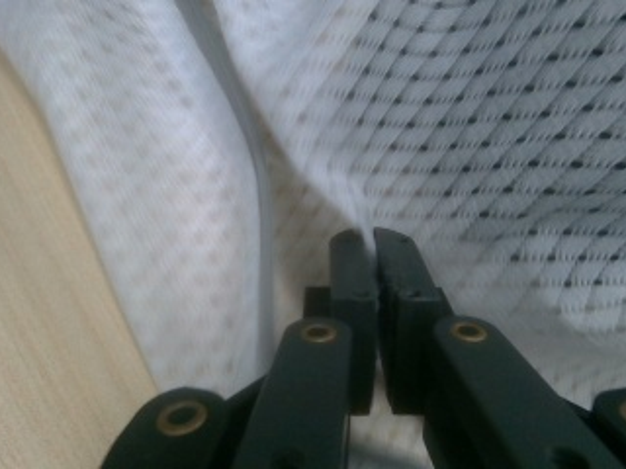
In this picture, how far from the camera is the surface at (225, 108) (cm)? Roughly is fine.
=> I'd say 12 centimeters.
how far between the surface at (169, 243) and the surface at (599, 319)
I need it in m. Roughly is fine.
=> My estimate is 0.11 meters.
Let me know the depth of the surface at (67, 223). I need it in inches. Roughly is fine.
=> I'd estimate 5 inches.
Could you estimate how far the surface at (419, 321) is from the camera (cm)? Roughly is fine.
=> Roughly 8 centimeters.
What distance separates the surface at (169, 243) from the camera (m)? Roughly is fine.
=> Maybe 0.10 meters.
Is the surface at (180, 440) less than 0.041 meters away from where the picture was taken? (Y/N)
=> N
